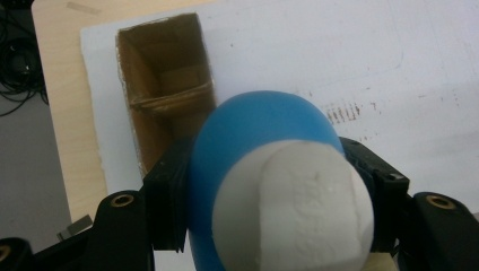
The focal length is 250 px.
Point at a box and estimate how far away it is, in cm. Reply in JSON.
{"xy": [164, 64], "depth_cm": 42.2}
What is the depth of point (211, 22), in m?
0.465
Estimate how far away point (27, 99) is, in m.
1.129
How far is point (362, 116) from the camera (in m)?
0.462
